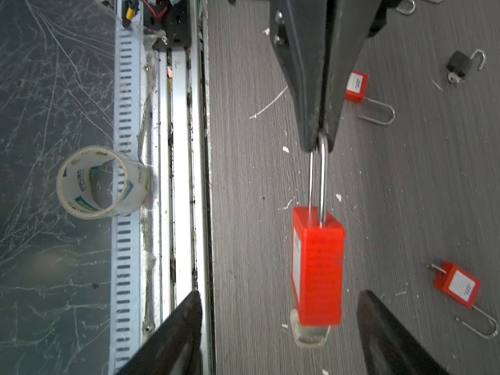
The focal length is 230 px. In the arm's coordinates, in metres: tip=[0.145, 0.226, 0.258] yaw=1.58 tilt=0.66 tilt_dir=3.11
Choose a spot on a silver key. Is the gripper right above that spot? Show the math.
Silver key: at (310, 332)
Going straight down, the gripper lands at: (275, 239)
Offset right in the picture ≈ 0.015 m
Offset up in the picture ≈ -0.020 m
Picture right, in the arm's axes = (cos(yaw), sin(yaw)) = (cos(1.58), sin(1.58)) = (-0.009, 1.000)
Picture up, in the arm's axes = (-sin(yaw), cos(yaw)) = (-1.000, -0.009)
Move = offset right × picture right + offset up × picture up = 0.015 × (-0.009, 1.000) + (-0.020) × (-1.000, -0.009) = (0.020, 0.015) m
Target = tip + move = (0.145, 0.226) + (0.020, 0.015) = (0.165, 0.241) m
Distance to move = √(0.020² + 0.015²) = 0.025 m
Lined up (within 0.02 m)? 0.025 ≥ 0.02, so no
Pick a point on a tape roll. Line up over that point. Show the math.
Tape roll: at (101, 181)
Going straight down, the gripper lands at: (275, 239)
Offset right in the picture ≈ -0.252 m
Offset up in the picture ≈ 0.081 m
Picture right, in the arm's axes = (cos(yaw), sin(yaw)) = (cos(1.58), sin(1.58)) = (-0.009, 1.000)
Picture up, in the arm's axes = (-sin(yaw), cos(yaw)) = (-1.000, -0.009)
Move = offset right × picture right + offset up × picture up = -0.252 × (-0.009, 1.000) + 0.081 × (-1.000, -0.009) = (-0.079, -0.253) m
Target = tip + move = (0.145, 0.226) + (-0.079, -0.253) = (0.066, -0.027) m
Distance to move = √((-0.079)² + (-0.253)²) = 0.265 m
Lined up already (within 0.02 m)? 0.265 ≥ 0.02, so no
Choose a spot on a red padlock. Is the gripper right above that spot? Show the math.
Red padlock: at (318, 268)
Going straight down, the gripper lands at: (275, 239)
Offset right in the picture ≈ 0.018 m
Offset up in the picture ≈ 0.010 m (measured parallel to the ground, though from here the point appears below the landing spot)
Picture right, in the arm's axes = (cos(yaw), sin(yaw)) = (cos(1.58), sin(1.58)) = (-0.009, 1.000)
Picture up, in the arm's axes = (-sin(yaw), cos(yaw)) = (-1.000, -0.009)
Move = offset right × picture right + offset up × picture up = 0.018 × (-0.009, 1.000) + 0.010 × (-1.000, -0.009) = (-0.010, 0.018) m
Target = tip + move = (0.145, 0.226) + (-0.010, 0.018) = (0.135, 0.244) m
Distance to move = √((-0.010)² + 0.018²) = 0.021 m
Lined up (within 0.02 m)? 0.021 ≥ 0.02, so no
